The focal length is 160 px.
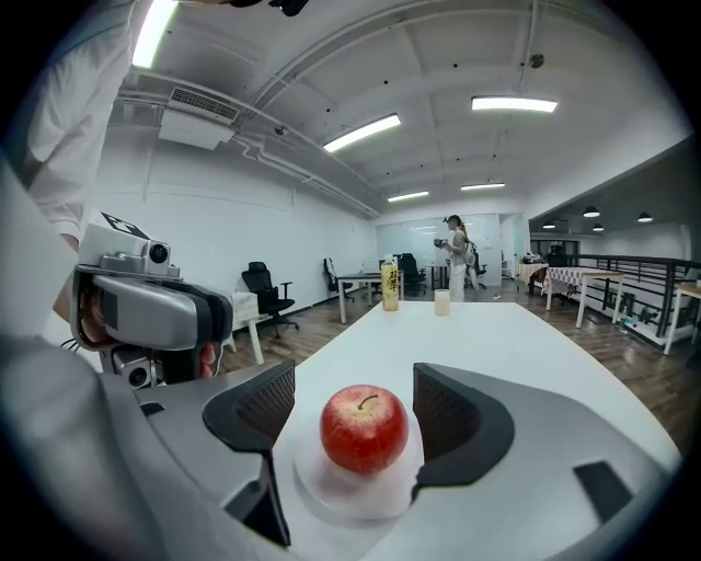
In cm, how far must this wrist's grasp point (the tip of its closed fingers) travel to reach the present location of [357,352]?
25.7

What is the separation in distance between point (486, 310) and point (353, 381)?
52.9 centimetres

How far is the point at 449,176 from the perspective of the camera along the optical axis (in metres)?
4.091

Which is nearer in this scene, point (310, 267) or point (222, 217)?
point (222, 217)

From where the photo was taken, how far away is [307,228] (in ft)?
10.893

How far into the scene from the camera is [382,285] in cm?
61.6

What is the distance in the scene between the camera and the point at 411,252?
16.751 ft

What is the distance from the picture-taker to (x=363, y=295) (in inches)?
168.14

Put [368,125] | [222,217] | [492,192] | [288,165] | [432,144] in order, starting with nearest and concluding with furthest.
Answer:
[368,125] < [222,217] < [288,165] < [432,144] < [492,192]

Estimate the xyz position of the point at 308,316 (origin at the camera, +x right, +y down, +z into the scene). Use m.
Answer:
(-0.794, 0.669, 2.952)

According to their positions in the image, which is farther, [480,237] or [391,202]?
[391,202]

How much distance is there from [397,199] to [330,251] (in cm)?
294.4

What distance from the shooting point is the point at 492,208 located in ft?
12.603

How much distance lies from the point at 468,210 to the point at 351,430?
230.52 inches

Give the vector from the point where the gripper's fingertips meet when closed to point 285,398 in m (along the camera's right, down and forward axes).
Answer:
(-0.028, 0.010, -0.033)

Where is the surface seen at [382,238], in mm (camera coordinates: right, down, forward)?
(1079, -1431, 5565)

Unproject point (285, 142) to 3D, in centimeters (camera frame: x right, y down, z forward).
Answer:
(-115.9, -239.7, 230.1)

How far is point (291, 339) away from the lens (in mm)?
2070

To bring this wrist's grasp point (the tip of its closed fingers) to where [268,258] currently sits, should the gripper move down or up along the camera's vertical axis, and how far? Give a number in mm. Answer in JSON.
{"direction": "up", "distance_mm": 419}

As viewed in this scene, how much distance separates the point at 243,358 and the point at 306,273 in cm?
206.1

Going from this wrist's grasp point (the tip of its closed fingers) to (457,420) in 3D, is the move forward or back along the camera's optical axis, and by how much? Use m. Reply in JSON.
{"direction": "back", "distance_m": 0.060}

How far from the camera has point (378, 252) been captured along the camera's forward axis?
5.732 m

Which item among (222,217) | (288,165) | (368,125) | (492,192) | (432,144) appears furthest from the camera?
(492,192)

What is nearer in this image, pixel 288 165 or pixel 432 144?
pixel 288 165

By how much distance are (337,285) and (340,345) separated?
11.224 feet

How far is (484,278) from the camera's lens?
4.138 metres

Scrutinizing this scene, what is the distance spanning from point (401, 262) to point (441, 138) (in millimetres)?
3050
